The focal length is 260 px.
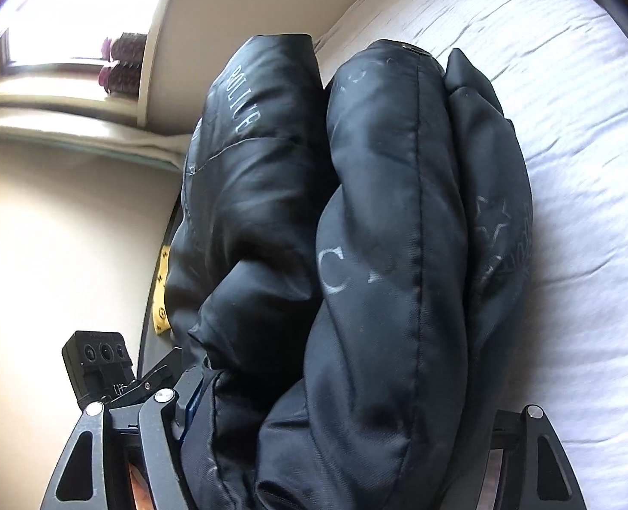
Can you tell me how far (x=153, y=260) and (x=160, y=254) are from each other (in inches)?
1.91

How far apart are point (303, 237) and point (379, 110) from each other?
0.154ft

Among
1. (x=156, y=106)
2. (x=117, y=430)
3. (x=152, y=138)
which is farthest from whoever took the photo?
(x=152, y=138)

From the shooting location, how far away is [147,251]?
41.41 inches

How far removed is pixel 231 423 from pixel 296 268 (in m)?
0.05

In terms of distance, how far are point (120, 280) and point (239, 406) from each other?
47.30 inches

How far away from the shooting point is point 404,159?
65mm

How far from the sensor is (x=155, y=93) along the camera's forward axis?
0.73m

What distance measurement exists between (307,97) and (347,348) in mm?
98

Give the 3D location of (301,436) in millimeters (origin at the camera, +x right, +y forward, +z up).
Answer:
(-3, 57, -47)

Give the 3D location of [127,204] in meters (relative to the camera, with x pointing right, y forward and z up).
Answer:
(-0.914, 1.052, 0.267)

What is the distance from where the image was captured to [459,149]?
0.234 ft

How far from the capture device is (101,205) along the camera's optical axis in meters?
0.97

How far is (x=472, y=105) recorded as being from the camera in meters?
0.07

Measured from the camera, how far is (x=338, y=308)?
2.46 inches

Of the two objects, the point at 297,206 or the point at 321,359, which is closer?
the point at 321,359

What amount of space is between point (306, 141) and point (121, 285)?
120.3cm

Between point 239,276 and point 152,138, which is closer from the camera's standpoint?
point 239,276

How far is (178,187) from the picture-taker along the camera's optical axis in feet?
4.02

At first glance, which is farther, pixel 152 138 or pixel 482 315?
pixel 152 138

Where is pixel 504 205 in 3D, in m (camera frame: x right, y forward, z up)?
(0.056, 0.063, 0.016)

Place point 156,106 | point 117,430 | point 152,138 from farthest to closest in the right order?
point 152,138
point 156,106
point 117,430

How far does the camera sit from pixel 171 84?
2.342 feet
